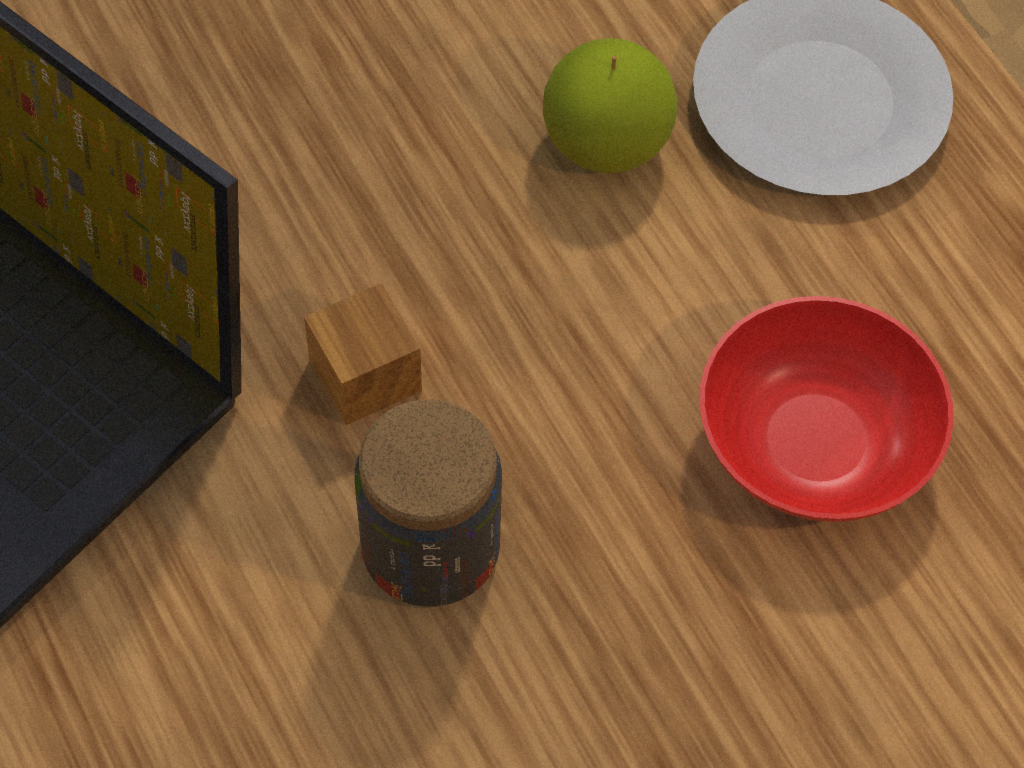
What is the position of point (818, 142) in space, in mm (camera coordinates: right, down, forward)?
(194, -153, 1398)

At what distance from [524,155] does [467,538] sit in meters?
0.319

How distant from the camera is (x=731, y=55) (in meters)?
1.422

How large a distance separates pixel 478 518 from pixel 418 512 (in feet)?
0.120

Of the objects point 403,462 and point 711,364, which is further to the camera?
point 711,364

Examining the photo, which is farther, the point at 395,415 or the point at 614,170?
the point at 614,170

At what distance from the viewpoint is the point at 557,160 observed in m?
1.393

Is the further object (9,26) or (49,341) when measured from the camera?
(49,341)

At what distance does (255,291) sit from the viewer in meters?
1.341

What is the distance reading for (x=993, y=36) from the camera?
7.986 feet

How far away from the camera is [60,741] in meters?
1.198

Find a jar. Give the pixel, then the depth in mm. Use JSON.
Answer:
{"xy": [429, 502], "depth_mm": 1150}

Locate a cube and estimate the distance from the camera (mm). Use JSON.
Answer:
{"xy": [363, 353], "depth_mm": 1263}

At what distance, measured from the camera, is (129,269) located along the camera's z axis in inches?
50.11

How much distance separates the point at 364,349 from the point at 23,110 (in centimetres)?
23.3

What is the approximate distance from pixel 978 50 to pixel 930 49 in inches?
1.59

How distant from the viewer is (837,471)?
1.283 metres

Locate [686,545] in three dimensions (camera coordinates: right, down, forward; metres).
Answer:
(0.100, 0.092, 1.262)

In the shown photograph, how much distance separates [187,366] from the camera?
1300 mm
